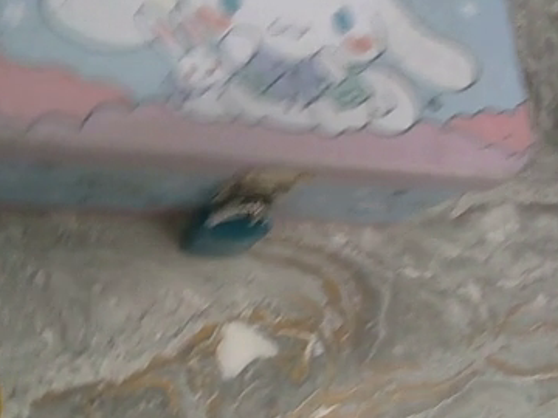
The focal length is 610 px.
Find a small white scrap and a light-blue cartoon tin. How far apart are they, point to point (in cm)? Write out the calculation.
Small white scrap: pixel (239, 349), depth ~ 21.3 cm
Light-blue cartoon tin: pixel (222, 19), depth ~ 16.6 cm
Gap in the image plane ~ 10.5 cm
Depth gap = 21.3 - 16.6 = 4.7 cm
Distance = sqrt(gap in the image plane**2 + depth gap**2) = sqrt(10.5**2 + 4.7**2) = 11.5 cm
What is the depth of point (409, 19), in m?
0.192
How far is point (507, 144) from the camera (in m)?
0.190
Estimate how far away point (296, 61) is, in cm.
17.1
